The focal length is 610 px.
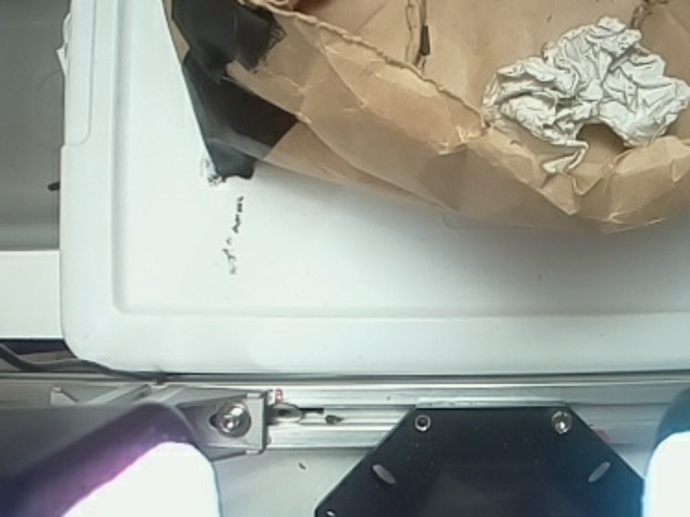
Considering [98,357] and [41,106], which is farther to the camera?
[41,106]

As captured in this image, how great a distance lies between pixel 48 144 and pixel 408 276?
25.5cm

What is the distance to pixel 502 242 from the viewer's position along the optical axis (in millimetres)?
277

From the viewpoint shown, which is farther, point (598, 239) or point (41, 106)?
point (41, 106)

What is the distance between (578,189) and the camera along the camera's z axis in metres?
0.157

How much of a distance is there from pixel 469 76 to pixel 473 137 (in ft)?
0.431

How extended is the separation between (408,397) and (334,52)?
0.568 ft

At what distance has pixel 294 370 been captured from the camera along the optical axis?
289 mm

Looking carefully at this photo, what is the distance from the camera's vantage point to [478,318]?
0.278 meters

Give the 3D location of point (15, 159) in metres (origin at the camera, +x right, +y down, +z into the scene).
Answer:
(-0.210, -0.062, 0.395)

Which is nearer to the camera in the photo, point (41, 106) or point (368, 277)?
point (368, 277)

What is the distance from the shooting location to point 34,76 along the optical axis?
39.3cm

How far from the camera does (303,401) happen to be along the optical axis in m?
0.289

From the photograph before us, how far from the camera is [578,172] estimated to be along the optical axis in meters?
0.157

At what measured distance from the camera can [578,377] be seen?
272 mm

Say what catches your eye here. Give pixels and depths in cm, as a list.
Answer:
- paper ball (589, 84): 24.9 cm

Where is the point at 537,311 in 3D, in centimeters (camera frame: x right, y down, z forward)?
(8.8, 2.5, 27.4)

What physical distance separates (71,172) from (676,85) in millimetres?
286
